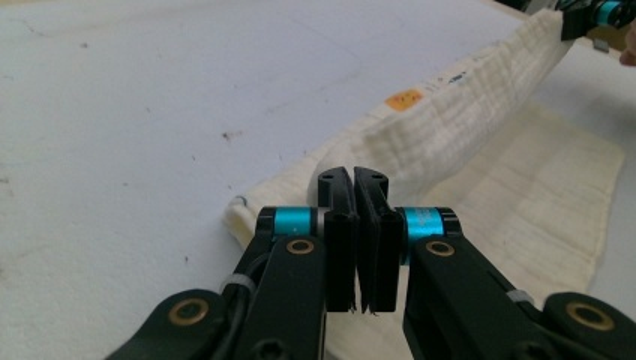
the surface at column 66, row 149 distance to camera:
18 cm
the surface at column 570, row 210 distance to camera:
21 cm
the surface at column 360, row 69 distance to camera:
30 cm
